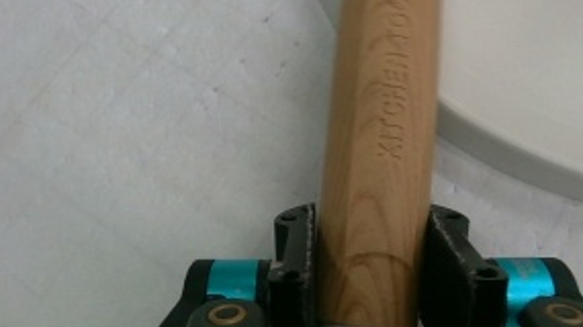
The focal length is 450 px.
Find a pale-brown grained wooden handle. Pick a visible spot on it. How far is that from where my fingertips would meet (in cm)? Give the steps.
Where the fingertips would meet: at (356, 252), depth ≈ 11.2 cm
Pale-brown grained wooden handle: at (373, 211), depth ≈ 8.3 cm
Ahead = object depth - fingertip depth = 8.3 - 11.2 = -2.9 cm
Right of the fingertips ≈ 0.1 cm
Down from the fingertips ≈ -0.9 cm
Straight-line distance = sqrt(ahead^2 + right^2 + down^2) = sqrt((-2.9)^2 + 0.1^2 + (-0.9)^2) = 3.0 cm
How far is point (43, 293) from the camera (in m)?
0.11
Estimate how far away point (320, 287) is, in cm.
8.4
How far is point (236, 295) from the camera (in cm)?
7.9
